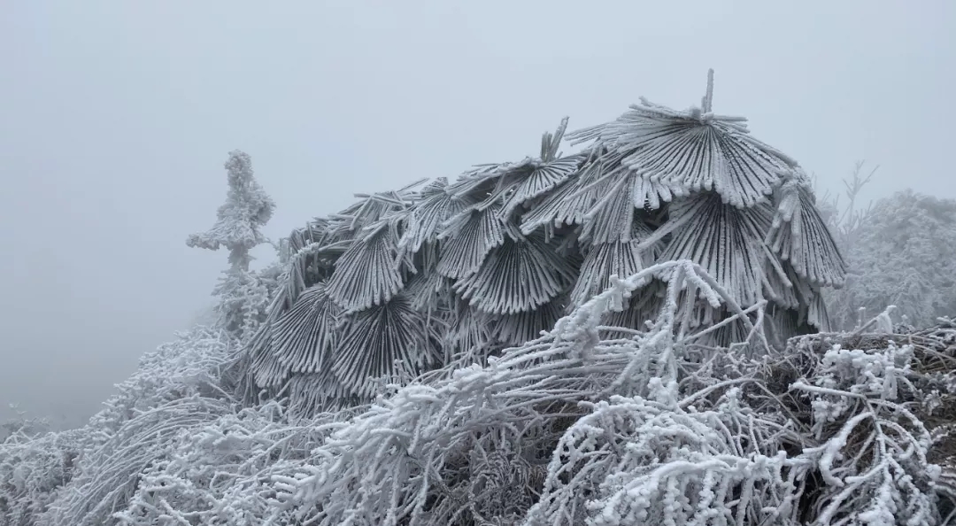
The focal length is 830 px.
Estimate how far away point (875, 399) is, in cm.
261.4
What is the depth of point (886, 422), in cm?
255.4
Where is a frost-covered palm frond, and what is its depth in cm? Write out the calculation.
Location: (691, 150)
Edges: (569, 135), (795, 166)
Size in pixels = √((795 - 569)² + (166 - 135)²) = 228 px
Actual size ≈ 102.0 cm
Distance = focal length × actual size / size in pixels = 830 × 102.0 / 228 = 371.3 cm
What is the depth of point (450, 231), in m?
4.254
